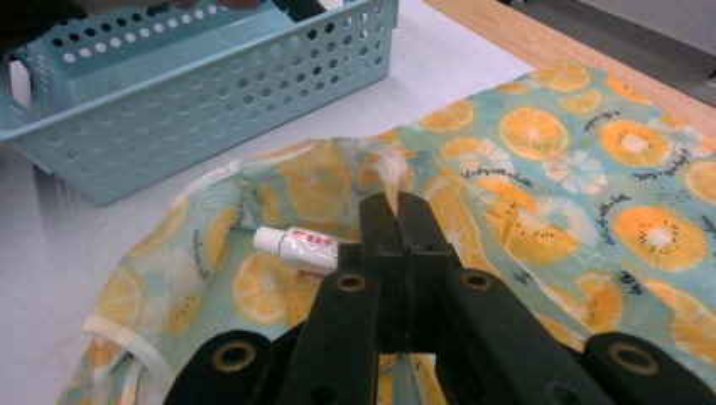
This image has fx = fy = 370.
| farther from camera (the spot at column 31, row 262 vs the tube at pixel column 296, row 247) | the spot at column 31, row 262 |
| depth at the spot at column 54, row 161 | 0.226 m |
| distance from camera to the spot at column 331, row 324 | 0.061 m |
